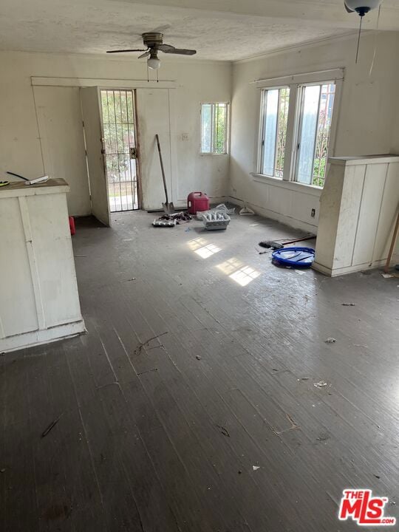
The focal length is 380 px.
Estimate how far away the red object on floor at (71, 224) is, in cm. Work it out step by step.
Edge pixels: (71, 216), (73, 235)
True size ≈ 29.6 cm
Size in the image = √((73 − 71)² + (235 − 216)²) = 19 px
Distance = focal length × true size / size in the image = 380 × 29.6 / 19 = 592.0 cm
